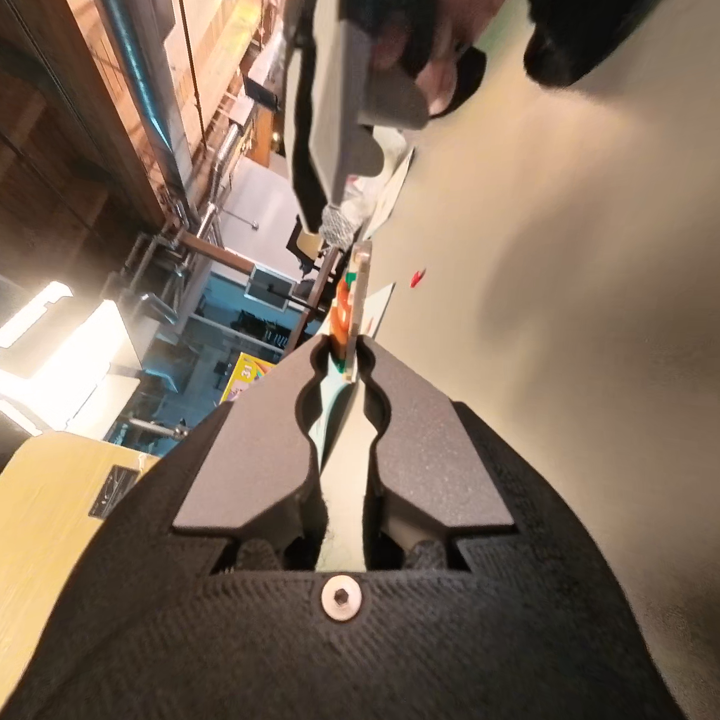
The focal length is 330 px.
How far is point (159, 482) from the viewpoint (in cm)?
6.9

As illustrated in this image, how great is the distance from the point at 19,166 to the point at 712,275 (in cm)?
453.3

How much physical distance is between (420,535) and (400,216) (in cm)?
51.7

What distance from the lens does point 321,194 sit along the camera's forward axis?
177 millimetres

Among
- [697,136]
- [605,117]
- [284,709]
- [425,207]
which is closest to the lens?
[284,709]

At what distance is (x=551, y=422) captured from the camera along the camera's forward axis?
129mm

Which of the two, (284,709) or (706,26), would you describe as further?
(706,26)

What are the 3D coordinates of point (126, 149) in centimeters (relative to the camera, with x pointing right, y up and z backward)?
(-237.0, 212.6, -334.7)

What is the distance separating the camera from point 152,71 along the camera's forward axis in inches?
112.24

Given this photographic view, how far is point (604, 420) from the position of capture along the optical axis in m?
0.111

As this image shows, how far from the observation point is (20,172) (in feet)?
9.612

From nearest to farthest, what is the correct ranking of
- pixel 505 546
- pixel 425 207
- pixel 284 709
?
pixel 284 709 < pixel 505 546 < pixel 425 207

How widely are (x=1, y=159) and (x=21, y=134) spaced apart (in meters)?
0.249

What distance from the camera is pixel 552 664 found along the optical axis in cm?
4.4

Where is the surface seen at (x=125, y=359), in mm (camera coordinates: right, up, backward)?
(-540, -1, -739)

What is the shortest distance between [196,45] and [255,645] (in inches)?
237.74

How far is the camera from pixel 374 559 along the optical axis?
0.200 m

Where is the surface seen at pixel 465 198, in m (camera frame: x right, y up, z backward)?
(0.091, 0.140, -0.301)

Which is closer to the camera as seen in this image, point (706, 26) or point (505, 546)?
point (505, 546)

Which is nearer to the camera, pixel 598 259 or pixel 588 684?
pixel 588 684

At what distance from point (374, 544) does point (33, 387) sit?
55.7 centimetres

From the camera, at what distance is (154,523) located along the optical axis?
61 mm
